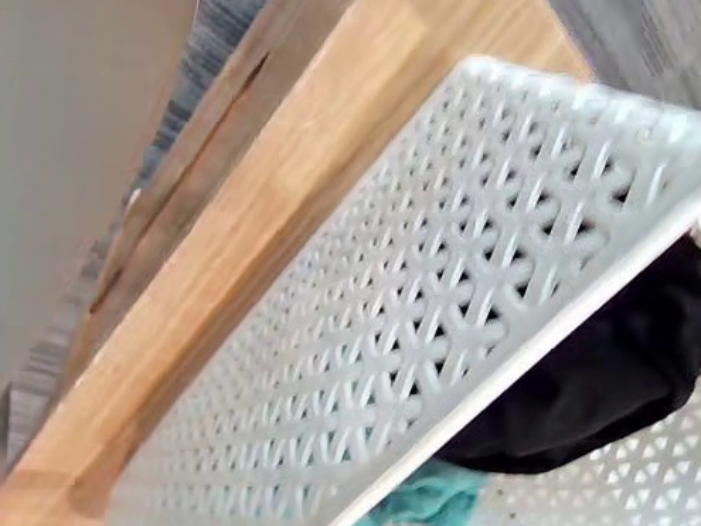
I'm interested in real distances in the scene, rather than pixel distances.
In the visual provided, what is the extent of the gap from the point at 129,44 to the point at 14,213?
4.1cm

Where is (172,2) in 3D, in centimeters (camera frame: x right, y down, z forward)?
(-3.9, -5.8, 9.6)

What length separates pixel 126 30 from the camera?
0.090 m

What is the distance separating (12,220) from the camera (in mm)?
87

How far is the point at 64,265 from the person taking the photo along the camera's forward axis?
0.096 meters

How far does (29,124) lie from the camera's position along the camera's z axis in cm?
8.4

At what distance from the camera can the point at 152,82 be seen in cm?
9.7

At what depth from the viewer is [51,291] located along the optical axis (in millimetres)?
96

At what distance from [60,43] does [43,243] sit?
1.54 inches

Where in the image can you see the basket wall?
[384, 363]

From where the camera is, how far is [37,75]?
0.273 ft

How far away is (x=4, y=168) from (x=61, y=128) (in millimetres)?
12

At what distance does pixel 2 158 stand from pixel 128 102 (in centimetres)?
2.5

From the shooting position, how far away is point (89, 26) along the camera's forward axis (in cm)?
8.6

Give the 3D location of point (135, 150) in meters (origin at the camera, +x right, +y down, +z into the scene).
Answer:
(-0.048, -0.026, 0.100)
